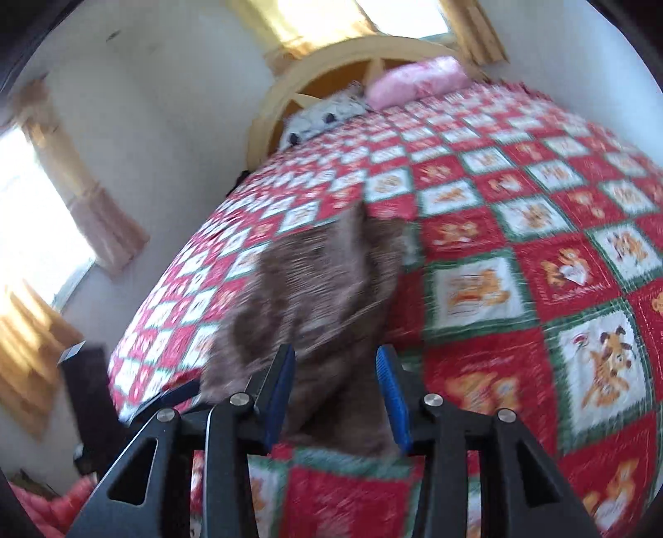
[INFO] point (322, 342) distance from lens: 0.182 meters
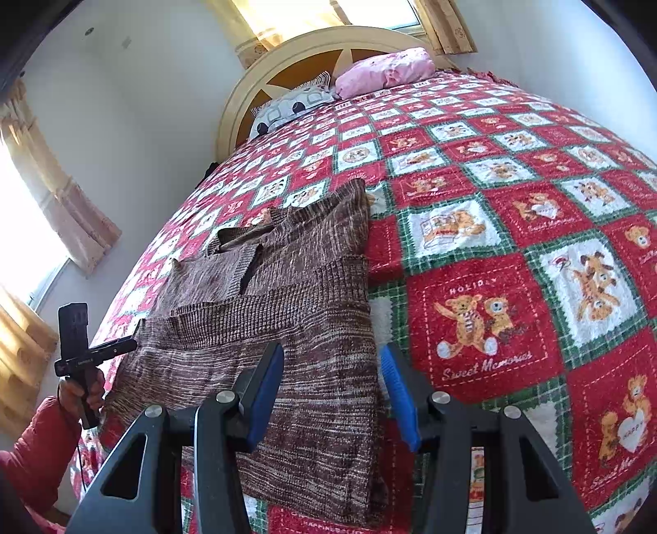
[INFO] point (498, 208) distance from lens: 0.188 meters
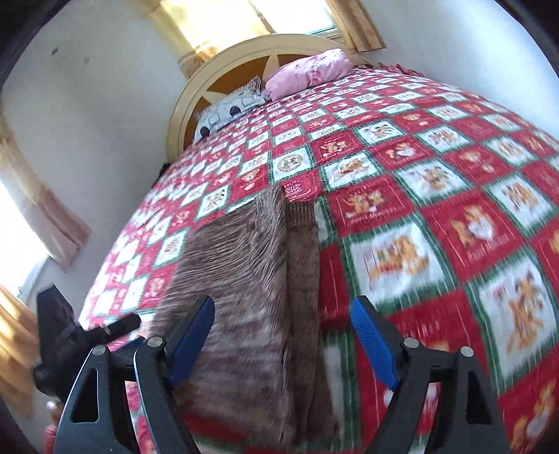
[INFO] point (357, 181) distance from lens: 0.276 meters
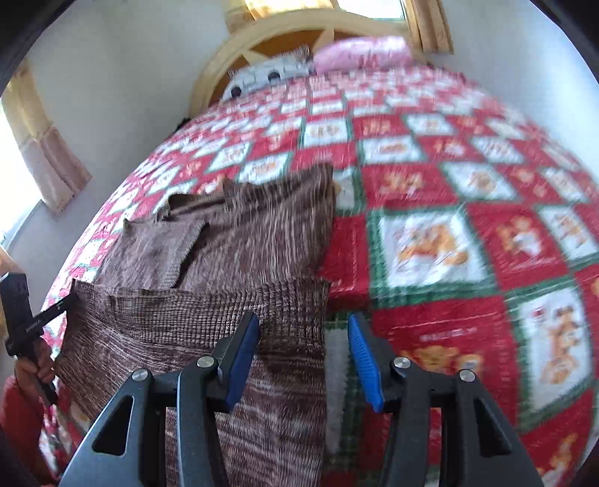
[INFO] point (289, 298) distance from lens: 0.125 meters
